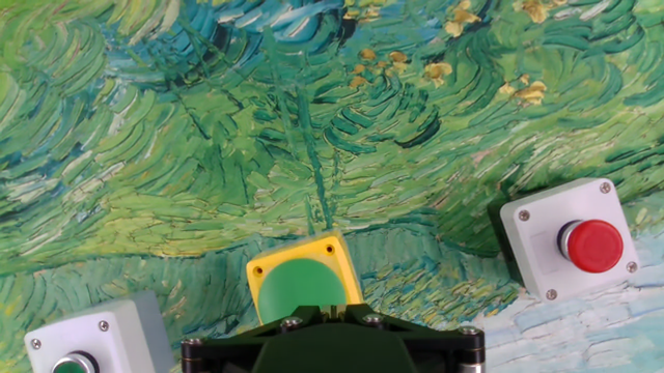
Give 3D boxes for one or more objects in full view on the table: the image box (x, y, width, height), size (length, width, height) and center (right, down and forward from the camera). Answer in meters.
1. white box red button: [500, 178, 139, 124]; [0.076, 0.076, 0.094]; [0.168, 0.037, 0.346] m

